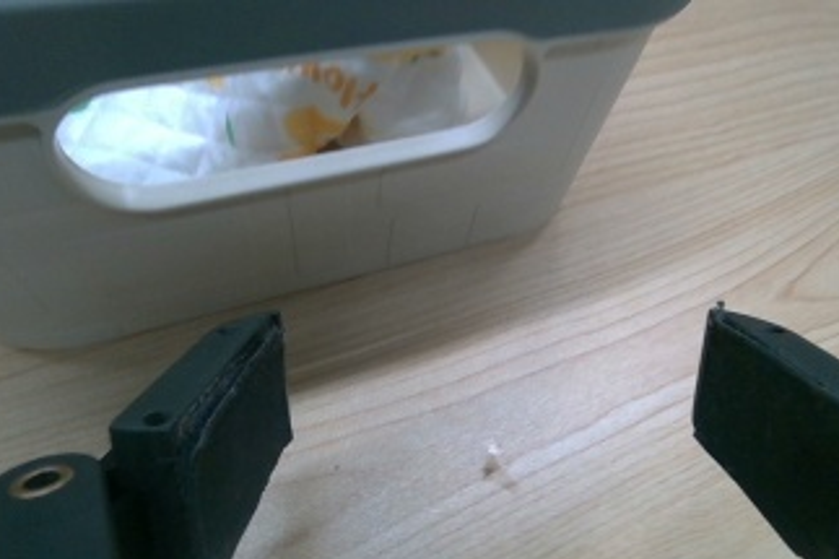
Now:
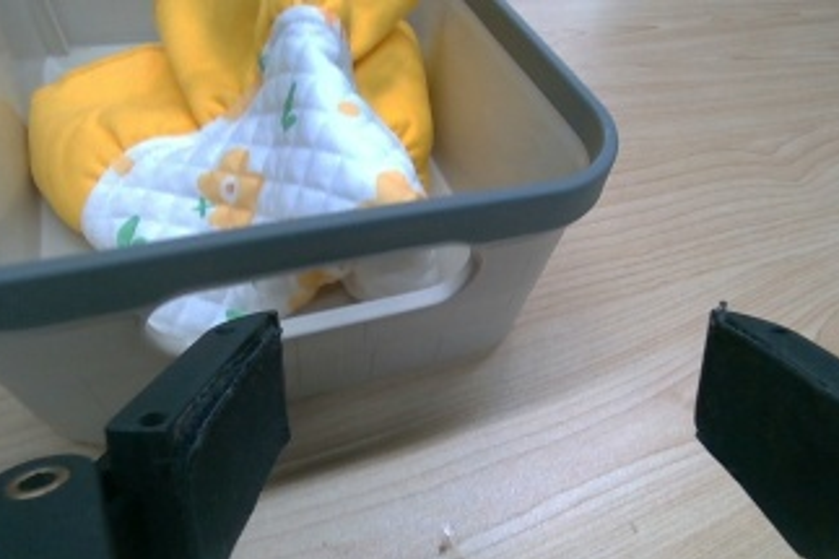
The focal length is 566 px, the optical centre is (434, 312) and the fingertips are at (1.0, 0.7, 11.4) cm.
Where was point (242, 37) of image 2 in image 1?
out of view
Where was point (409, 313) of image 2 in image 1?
[439, 158]
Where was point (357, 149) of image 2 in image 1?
out of view
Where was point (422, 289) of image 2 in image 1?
[455, 126]
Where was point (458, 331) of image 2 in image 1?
[499, 198]
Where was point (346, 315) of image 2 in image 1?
[354, 159]
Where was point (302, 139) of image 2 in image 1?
out of view
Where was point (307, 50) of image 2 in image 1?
out of view
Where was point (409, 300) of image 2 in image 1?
[438, 141]
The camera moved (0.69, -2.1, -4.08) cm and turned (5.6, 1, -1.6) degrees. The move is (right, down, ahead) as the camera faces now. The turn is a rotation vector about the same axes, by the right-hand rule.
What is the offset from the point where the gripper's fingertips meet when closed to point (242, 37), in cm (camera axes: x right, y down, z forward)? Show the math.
In image 1: out of view, so can't triangulate
Depth: about 20.8 cm
Right of the camera = (x - centre x) * depth / focal length = (242 - 434) * 20.8 / 566 = -7.1 cm
Down from the camera = (y - centre y) * depth / focal length = (37 - 312) * 20.8 / 566 = -10.1 cm
Offset = (right, down, depth) - fingertips = (-7.1, -10.1, 20.8) - (1.0, 0.7, 11.4) = (-8.1, -10.8, 9.4) cm
If I closed now, would that point be between the fingertips? no
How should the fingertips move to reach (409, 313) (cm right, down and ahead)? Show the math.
In image 1: (439, 158)
Lens distortion: small
Without the rotation = (439, 158) rotated by (-5.6, -1, 1.6) degrees = (433, 216)
Shift in y = 216 - 313 = -97 px
Pixels from centre = 216 - 312 = -96 px
Depth = (focal length * move down - pixels from centre * move ahead) / shift = (566 * (-2.1) - (-96) * (-4.08)) / (-97) = (-1188.6 - 391.68) / (-97) = -1580.28 / (-97) = 16.3 cm
Right of the camera = (x - centre x) * depth / focal length = (409 - 434) * 16.3 / 566 = -0.7 cm
Down from the camera = (y - centre y) * depth / focal length = (313 - 312) * 16.3 / 566 = 0.0 cm
Offset = (right, down, depth) - fingertips = (-0.7, 0.0, 16.3) - (1.0, 0.7, 11.4) = (-1.7, -0.7, 4.9) cm
If I closed now, would that point be between the fingertips? no
